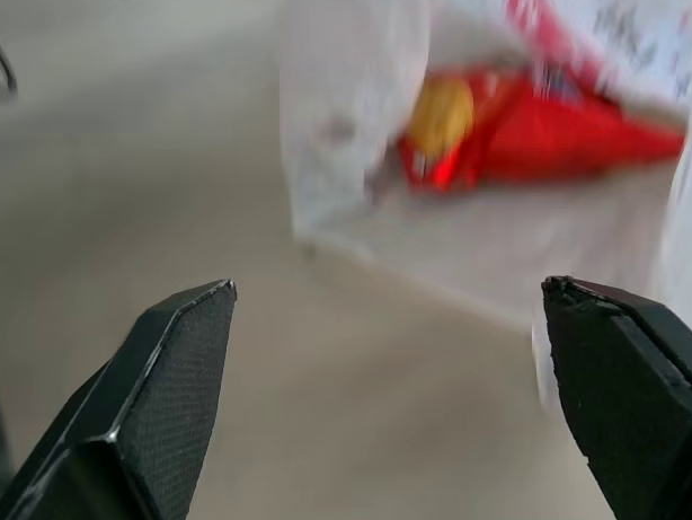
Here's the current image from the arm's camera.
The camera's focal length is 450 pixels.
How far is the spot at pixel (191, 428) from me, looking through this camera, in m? 0.075
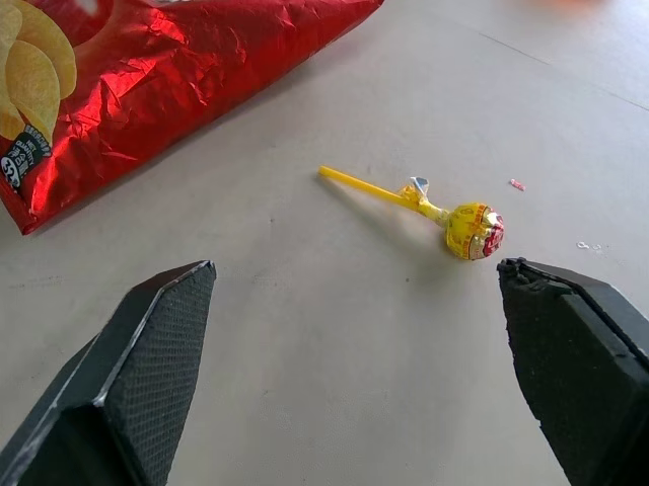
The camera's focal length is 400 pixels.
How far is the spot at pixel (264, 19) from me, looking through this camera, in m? 0.177
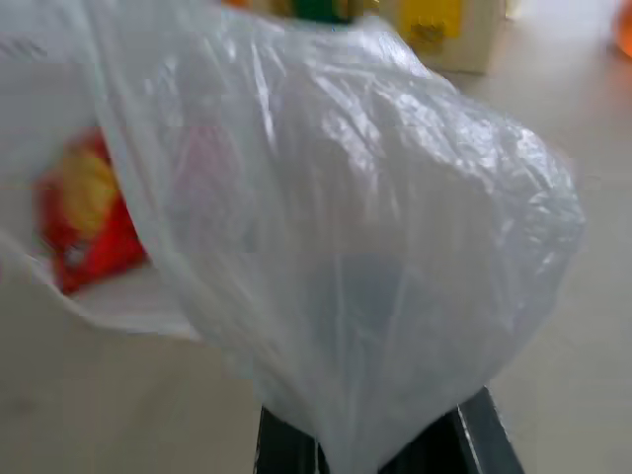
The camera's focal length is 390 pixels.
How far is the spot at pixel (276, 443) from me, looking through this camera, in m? 0.060
